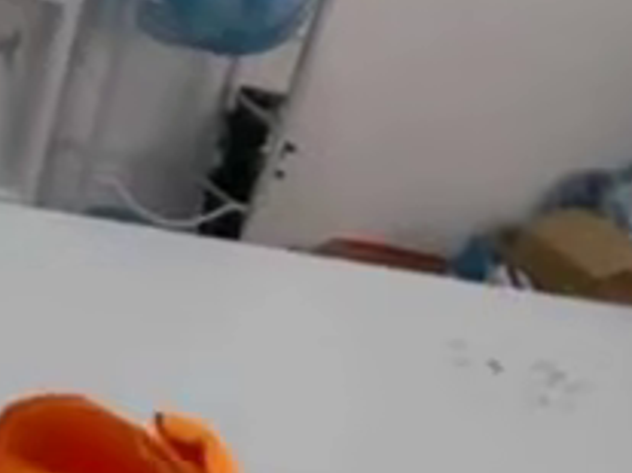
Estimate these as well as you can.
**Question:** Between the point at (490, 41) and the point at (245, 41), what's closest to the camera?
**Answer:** Of the point at (490, 41) and the point at (245, 41), the shallower in depth is the point at (245, 41).

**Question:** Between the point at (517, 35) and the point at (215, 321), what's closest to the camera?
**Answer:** Of the point at (517, 35) and the point at (215, 321), the shallower in depth is the point at (215, 321).

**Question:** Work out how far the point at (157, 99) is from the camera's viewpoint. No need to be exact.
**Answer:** The z-distance from the camera to the point at (157, 99) is 2.0 meters.

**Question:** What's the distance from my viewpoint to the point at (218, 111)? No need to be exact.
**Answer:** The estimated depth of the point at (218, 111) from the camera is 2.1 meters.

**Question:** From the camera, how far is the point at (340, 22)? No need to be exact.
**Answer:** Relative to the camera, the point at (340, 22) sits at a depth of 2.2 meters.

